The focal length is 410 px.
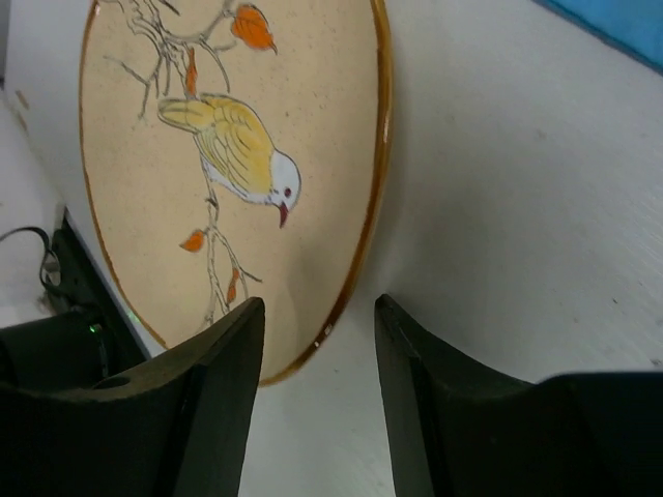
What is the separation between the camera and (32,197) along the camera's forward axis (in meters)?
0.361

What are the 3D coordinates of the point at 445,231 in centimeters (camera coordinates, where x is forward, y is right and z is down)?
(13.2, 3.6, -0.6)

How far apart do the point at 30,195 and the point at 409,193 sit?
377 millimetres

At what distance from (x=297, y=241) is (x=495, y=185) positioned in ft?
0.249

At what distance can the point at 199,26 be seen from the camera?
180mm

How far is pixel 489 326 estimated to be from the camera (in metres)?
0.127

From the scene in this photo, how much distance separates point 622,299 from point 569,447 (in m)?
0.093

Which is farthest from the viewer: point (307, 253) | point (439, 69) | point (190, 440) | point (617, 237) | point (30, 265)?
point (30, 265)

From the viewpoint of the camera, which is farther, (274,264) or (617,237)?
(274,264)

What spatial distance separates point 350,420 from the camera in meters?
0.169

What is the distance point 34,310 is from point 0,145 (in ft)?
0.546

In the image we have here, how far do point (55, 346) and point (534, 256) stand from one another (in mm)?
283

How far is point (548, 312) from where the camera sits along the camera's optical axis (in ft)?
0.381

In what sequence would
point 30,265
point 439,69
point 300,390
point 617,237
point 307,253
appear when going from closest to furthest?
point 617,237
point 439,69
point 307,253
point 300,390
point 30,265

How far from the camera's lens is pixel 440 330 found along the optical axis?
13.8 cm

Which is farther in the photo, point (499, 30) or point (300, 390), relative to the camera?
point (300, 390)

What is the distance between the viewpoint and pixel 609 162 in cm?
10.2

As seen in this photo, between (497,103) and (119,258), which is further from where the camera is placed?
(119,258)

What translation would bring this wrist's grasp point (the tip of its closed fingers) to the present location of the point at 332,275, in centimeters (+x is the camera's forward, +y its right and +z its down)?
(0.2, 0.5, -1.0)

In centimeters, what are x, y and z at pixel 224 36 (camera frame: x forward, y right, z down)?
(17.1, -4.6, -9.0)

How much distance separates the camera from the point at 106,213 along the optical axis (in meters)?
0.234

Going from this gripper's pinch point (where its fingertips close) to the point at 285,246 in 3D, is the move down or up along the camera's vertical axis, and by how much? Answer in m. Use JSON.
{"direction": "up", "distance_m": 0.021}

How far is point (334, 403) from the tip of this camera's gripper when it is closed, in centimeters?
5.1

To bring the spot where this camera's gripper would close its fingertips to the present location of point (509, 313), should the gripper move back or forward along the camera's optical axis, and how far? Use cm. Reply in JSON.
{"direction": "back", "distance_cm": 2.6}

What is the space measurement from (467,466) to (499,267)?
0.081m

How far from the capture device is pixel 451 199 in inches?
5.08

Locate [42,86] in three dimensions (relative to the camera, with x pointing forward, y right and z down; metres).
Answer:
(0.323, -0.232, -0.132)
